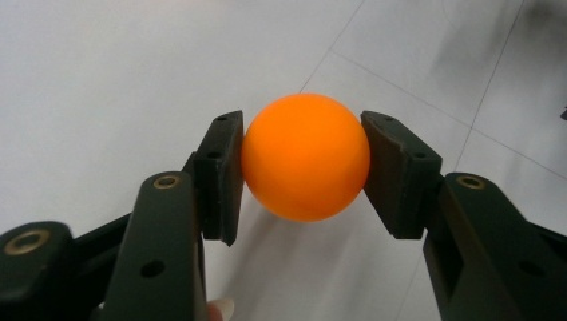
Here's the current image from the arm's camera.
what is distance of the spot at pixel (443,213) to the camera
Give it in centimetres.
7.5 cm
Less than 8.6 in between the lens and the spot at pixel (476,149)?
yes
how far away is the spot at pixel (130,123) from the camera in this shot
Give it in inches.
5.8 in
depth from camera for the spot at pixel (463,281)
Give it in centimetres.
6.1 cm
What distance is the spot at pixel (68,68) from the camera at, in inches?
6.1 in
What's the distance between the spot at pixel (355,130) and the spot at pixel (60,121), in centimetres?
14.5 cm
